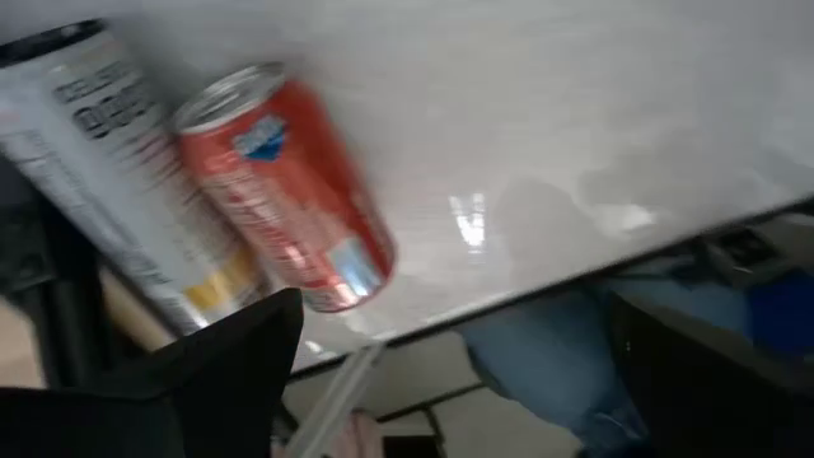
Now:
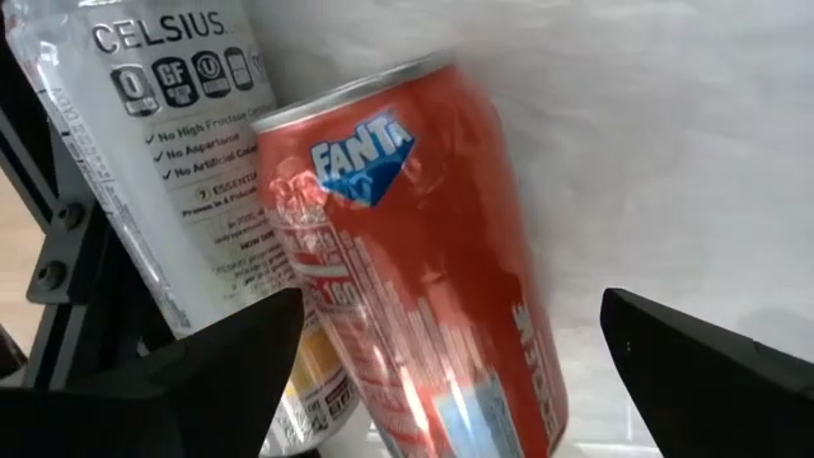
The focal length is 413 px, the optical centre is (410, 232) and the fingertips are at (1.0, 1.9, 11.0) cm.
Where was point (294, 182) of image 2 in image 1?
[225, 158]
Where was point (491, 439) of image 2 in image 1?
[357, 264]
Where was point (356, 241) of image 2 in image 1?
[268, 181]
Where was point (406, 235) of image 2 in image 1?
[289, 172]
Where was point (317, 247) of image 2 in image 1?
[242, 189]
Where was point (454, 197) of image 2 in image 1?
[313, 147]
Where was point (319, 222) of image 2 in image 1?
[245, 176]
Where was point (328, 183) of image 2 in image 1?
[247, 154]
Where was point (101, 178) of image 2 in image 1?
[69, 185]
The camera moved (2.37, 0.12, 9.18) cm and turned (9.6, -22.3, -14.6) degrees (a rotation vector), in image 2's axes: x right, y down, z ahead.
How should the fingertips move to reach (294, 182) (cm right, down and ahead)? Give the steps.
Same point in image 1: (225, 158)
Lens distortion: small
Without the rotation = (225, 158) rotated by (-9.6, 22.3, 14.6) degrees = (411, 211)
Shift in x = 411 - 294 = 117 px
Pixels from centre = 411 - 410 = 1 px
Depth = (focal length · move right - pixels from centre · move ahead) / shift = (413 · 2.37 - 1 · 9.18) / 117 = (978.81 - 9.18) / 117 = 969.63 / 117 = 8.3 cm
Right of the camera = (x - centre x) · depth / focal length = (294 - 410) · 8.3 / 413 = -2.3 cm
Down from the camera = (y - centre y) · depth / focal length = (182 - 232) · 8.3 / 413 = -1.0 cm
From the fingertips = (right, down, depth) - fingertips = (-2.3, -1.0, 8.3) - (1.0, 1.9, 11.0) = (-3.3, -2.9, -2.7) cm
Would the fingertips close on that exact spot? no
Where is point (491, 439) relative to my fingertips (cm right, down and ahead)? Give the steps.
Same point in image 1: (357, 264)
Lens distortion: small
Without the rotation = (357, 264) rotated by (-9.6, 22.3, 14.6) degrees = (504, 343)
Shift in y = 343 - 439 = -96 px
Pixels from centre = 343 - 232 = 111 px
Depth = (focal length · move down - pixels from centre · move ahead) / shift = (413 · 0.12 - 111 · 9.18) / (-96) = (49.56 - 1018.98) / (-96) = -969.42 / (-96) = 10.1 cm
Right of the camera = (x - centre x) · depth / focal length = (491 - 410) · 10.1 / 413 = 2.0 cm
Down from the camera = (y - centre y) · depth / focal length = (439 - 232) · 10.1 / 413 = 5.1 cm
From the fingertips = (right, down, depth) - fingertips = (2.0, 5.1, 10.1) - (1.0, 1.9, 11.0) = (1.0, 3.2, -0.9) cm
Would the fingertips close on that exact spot? no
